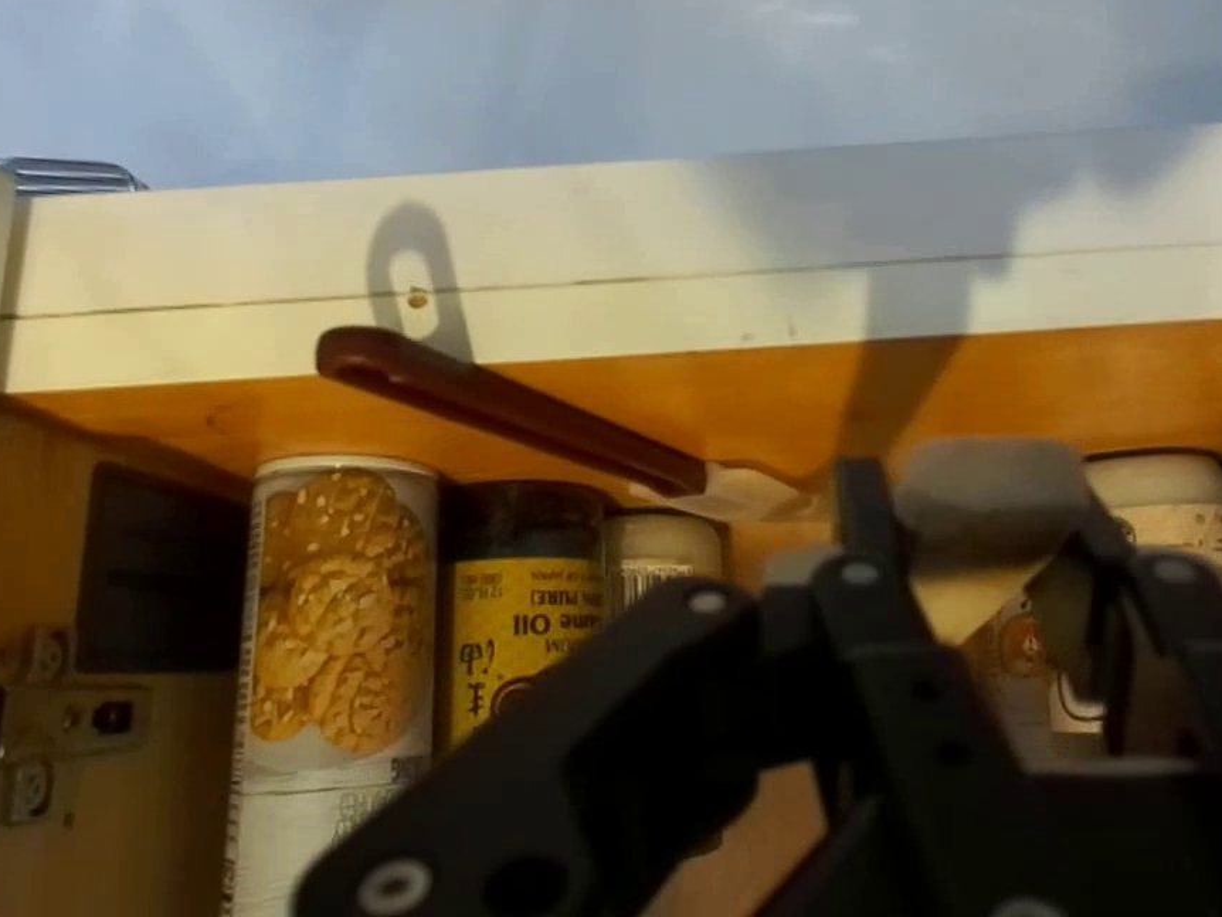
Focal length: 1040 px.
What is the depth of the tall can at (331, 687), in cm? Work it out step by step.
True span ~ 5.4 cm
Endpoints: (240, 681), (431, 695)
Span in the image = sqrt((431 - 240)**2 + (695 - 681)**2) = 192 px
Distance from the camera = focal length * true span / span in the image = 1040 * 5.4 / 192 = 29.2 cm
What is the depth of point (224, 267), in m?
0.25
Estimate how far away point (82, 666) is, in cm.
27.9
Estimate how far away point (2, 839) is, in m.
0.24
